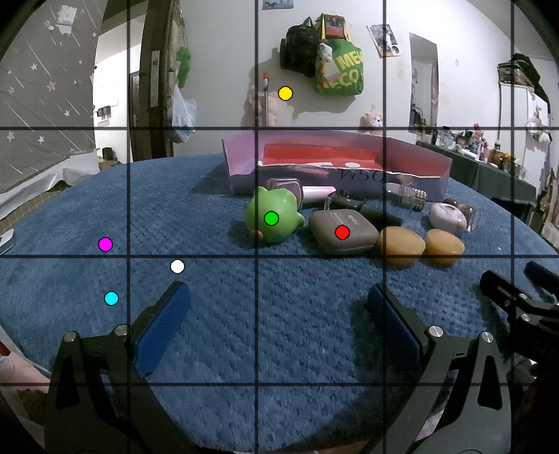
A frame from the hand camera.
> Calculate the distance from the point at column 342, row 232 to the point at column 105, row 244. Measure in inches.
8.1 in
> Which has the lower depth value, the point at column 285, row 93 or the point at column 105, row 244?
the point at column 105, row 244
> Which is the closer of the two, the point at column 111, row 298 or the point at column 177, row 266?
the point at column 111, row 298
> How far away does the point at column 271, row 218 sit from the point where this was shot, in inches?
6.0 in
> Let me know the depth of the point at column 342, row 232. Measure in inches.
5.8 in
